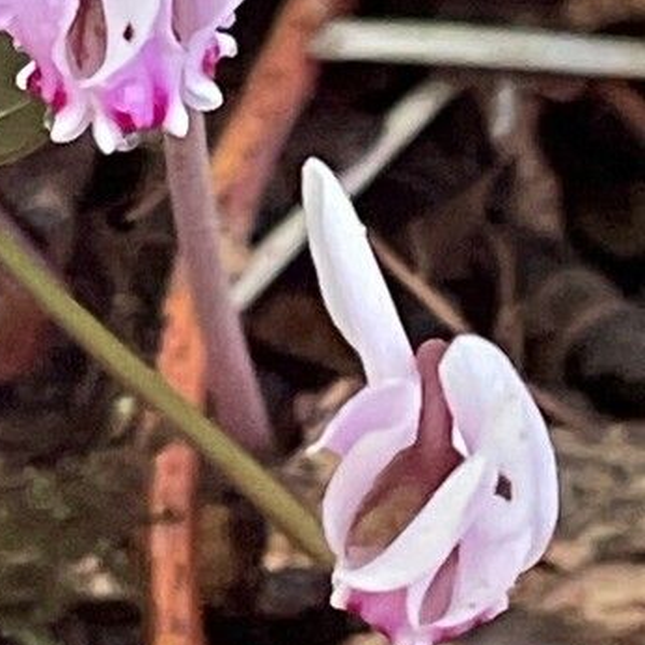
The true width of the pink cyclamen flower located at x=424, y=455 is 0.4 inches.
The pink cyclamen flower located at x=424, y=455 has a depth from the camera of 5.9 inches.
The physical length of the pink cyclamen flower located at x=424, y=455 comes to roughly 0.9 inches.
